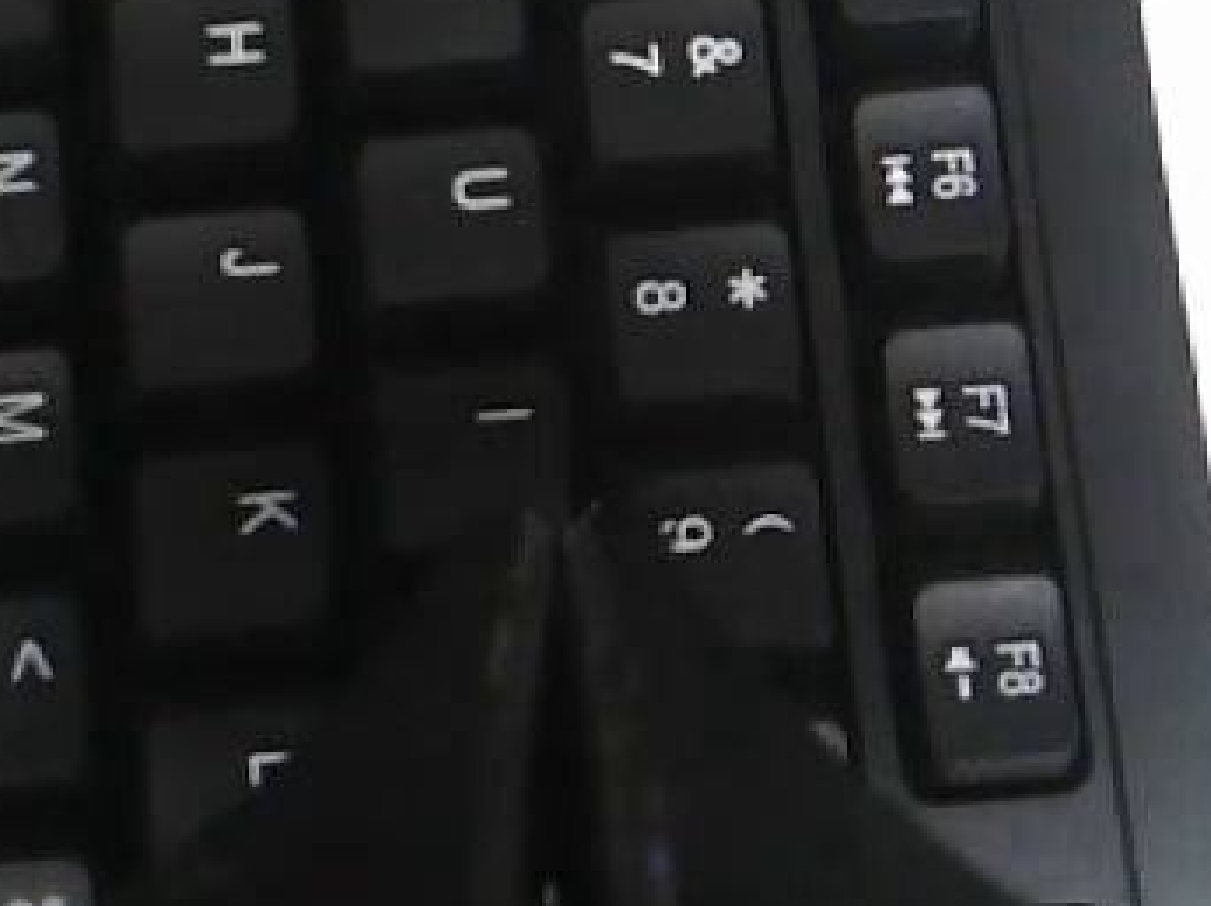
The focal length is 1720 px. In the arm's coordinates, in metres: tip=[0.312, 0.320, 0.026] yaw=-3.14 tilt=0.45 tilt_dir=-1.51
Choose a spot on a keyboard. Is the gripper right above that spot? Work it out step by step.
Keyboard: pixel (197, 40)
Where the gripper would land: (553, 705)
Offset right in the picture ≈ -0.029 m
Offset up in the picture ≈ 0.050 m
Picture right, in the arm's axes = (cos(yaw), sin(yaw)) = (cos(-3.14), sin(-3.14)) = (-1.000, -0.002)
Picture up, in the arm's axes = (-sin(yaw), cos(yaw)) = (0.002, -1.000)
Move = offset right × picture right + offset up × picture up = -0.029 × (-1.000, -0.002) + 0.050 × (0.002, -1.000) = (0.029, -0.050) m
New position = tip + move = (0.312, 0.320) + (0.029, -0.050) = (0.341, 0.270) m
Distance to move = √(0.029² + (-0.050)²) = 0.058 m
Lined up (within 0.02 m)? 0.058 ≥ 0.02, so no
